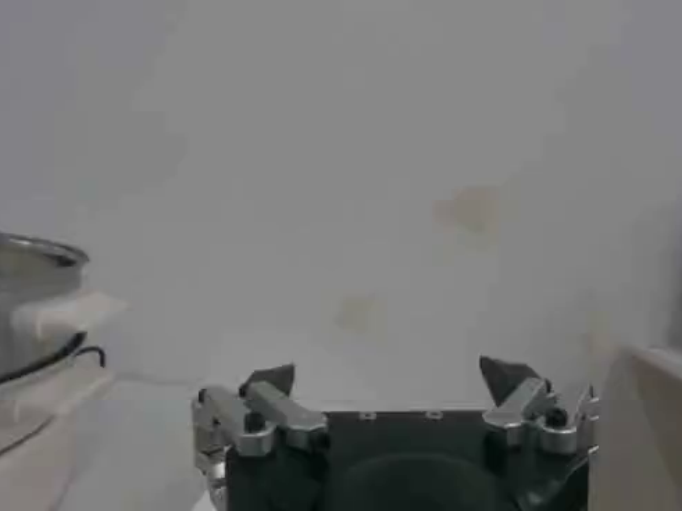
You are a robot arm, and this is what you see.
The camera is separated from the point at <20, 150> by 0.666 m.
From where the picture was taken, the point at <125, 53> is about 0.636 m away.
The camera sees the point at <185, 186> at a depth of 0.645 m.
